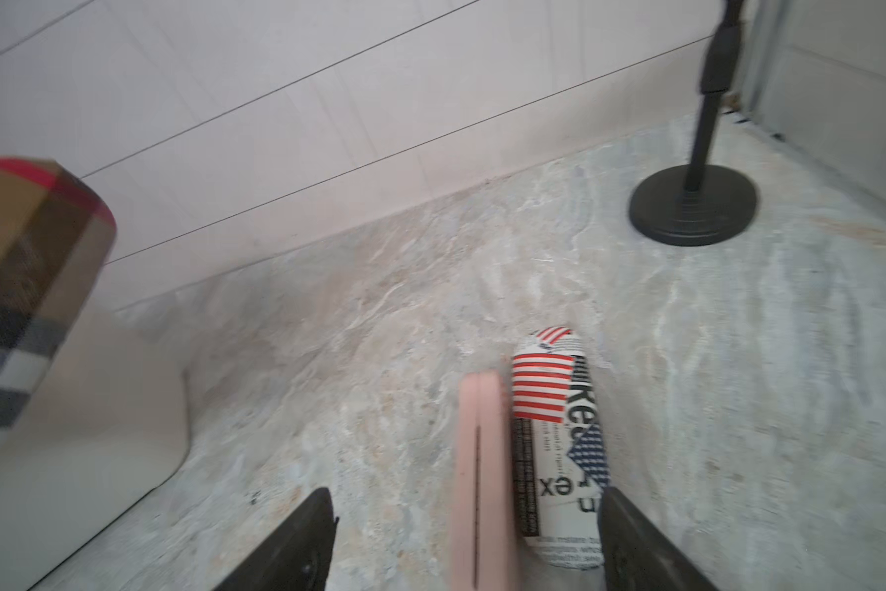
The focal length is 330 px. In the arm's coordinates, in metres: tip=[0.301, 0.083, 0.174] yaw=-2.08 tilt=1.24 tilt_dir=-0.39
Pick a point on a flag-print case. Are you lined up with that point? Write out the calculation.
Flag-print case: pixel (561, 437)
Where the gripper would land if it went straight down: (546, 583)
Error right in the image: about 0.026 m
Error up in the image: about 0.068 m
Image right, in the arm's axes = (cos(yaw), sin(yaw)) = (cos(-2.08), sin(-2.08)) = (-0.487, -0.873)
Image up, in the arm's axes = (-sin(yaw), cos(yaw)) = (0.873, -0.487)
Move = error right * image right + error up * image up = 0.026 * (-0.487, -0.873) + 0.068 * (0.873, -0.487) = (0.047, -0.056) m
Target = tip + move = (0.301, 0.083) + (0.047, -0.056) = (0.348, 0.027) m
Length of the move = sqrt(0.047^2 + (-0.056)^2) = 0.073 m
Lined up (within 0.02 m)? 0.073 >= 0.02, so no
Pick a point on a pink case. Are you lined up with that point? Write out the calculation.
Pink case: pixel (481, 459)
Where the gripper would land if it went straight down: (546, 583)
Error right in the image: about -0.020 m
Error up in the image: about 0.048 m
Image right, in the arm's axes = (cos(yaw), sin(yaw)) = (cos(-2.08), sin(-2.08)) = (-0.487, -0.873)
Image up, in the arm's axes = (-sin(yaw), cos(yaw)) = (0.873, -0.487)
Move = error right * image right + error up * image up = -0.020 * (-0.487, -0.873) + 0.048 * (0.873, -0.487) = (0.052, -0.006) m
Target = tip + move = (0.301, 0.083) + (0.052, -0.006) = (0.353, 0.077) m
Length of the move = sqrt(0.052^2 + (-0.006)^2) = 0.052 m
Lined up (within 0.02 m)? 0.052 >= 0.02, so no
